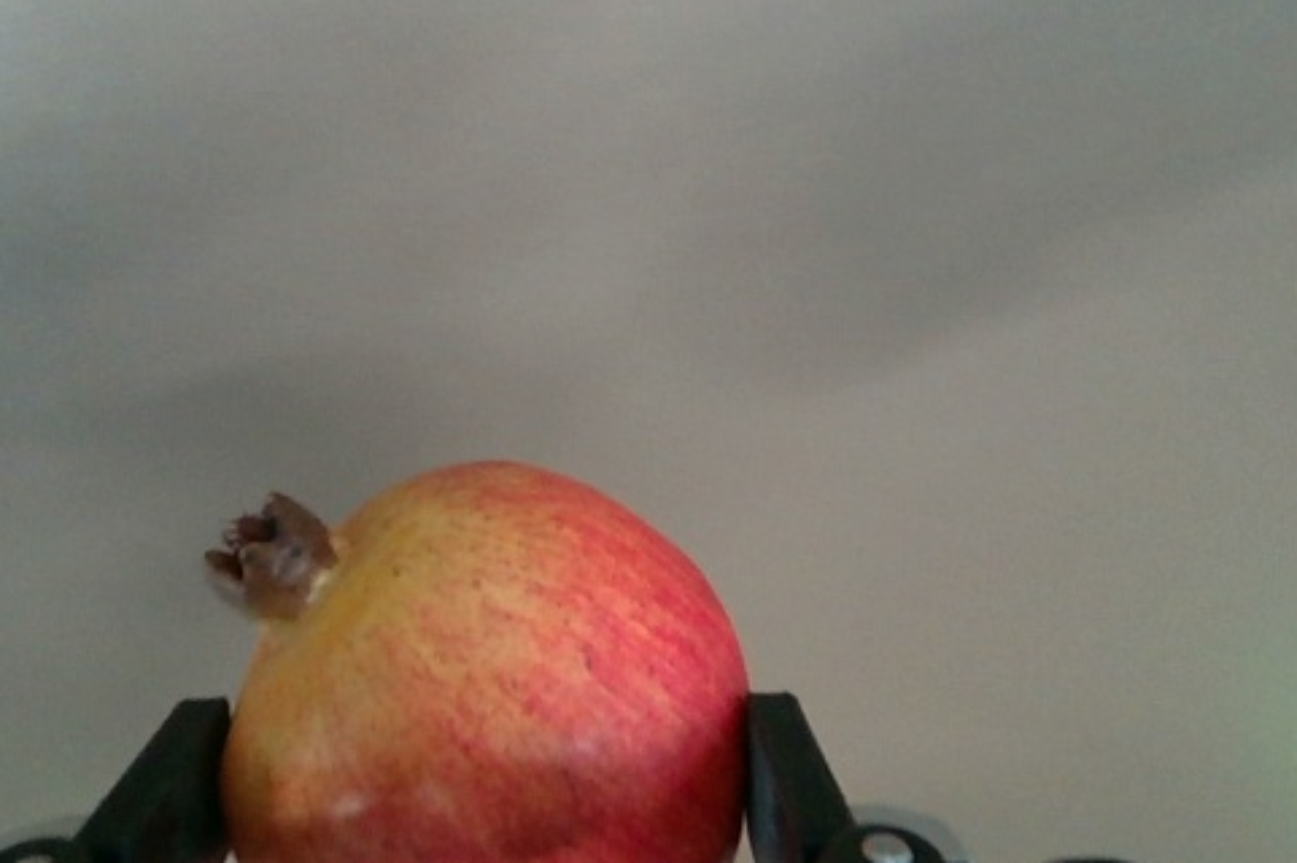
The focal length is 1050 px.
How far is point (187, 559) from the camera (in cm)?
32.0
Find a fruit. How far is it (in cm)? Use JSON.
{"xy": [481, 772], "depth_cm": 12.3}
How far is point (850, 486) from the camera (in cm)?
32.4
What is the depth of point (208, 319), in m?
0.284
